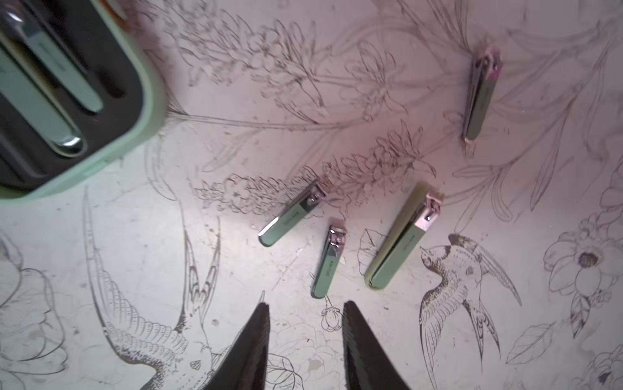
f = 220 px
Prompt: Scanning sideways across the image, starting from which edge, left or right, would the lone clipper at (480, 94) turn up later?
Response: Left.

Prompt: If the gripper pushed the long clipper at (401, 236) sideways away from itself, which way would the long clipper at (401, 236) slide, right or left, from the camera's view?
Response: Right.

Prompt: Reading the image from its top edge downward, does the lone clipper at (480, 94) come before the long clipper at (401, 236)?
Response: Yes.

